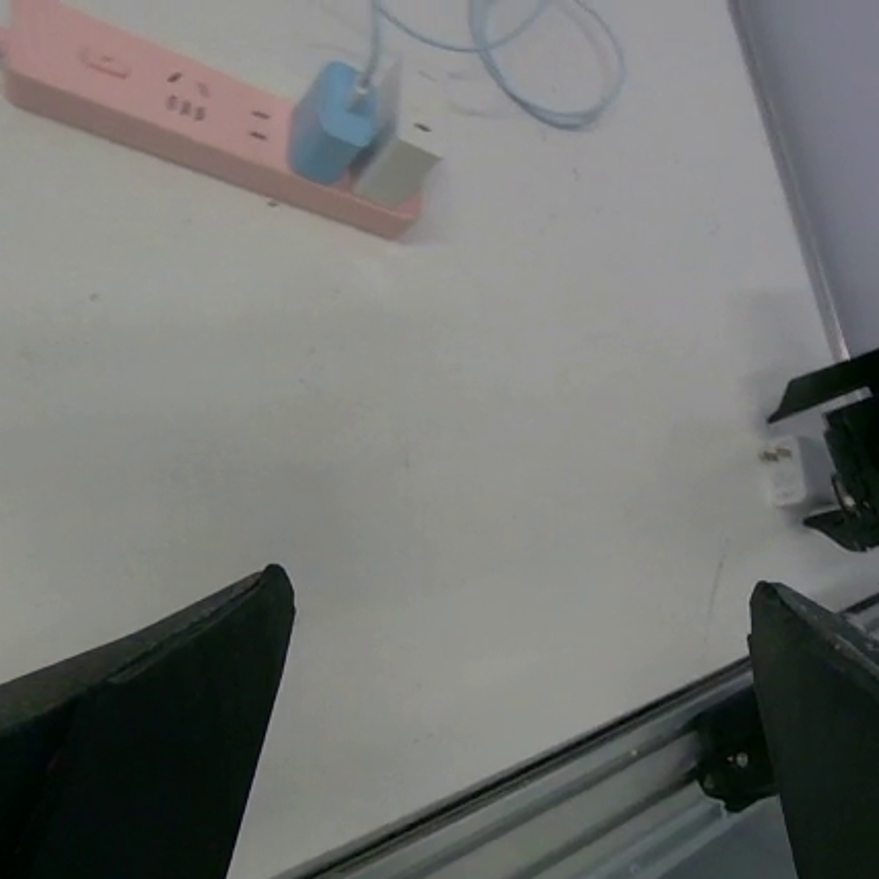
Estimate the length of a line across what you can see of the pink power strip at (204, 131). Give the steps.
Physical span: about 5.0 cm
Edge pixels: (189, 168), (228, 77)
Span in the image = sqrt((228 - 189)^2 + (168 - 77)^2) = 99 px
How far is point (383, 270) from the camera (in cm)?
46.9
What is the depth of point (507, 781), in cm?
45.6
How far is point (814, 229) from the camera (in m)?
0.826
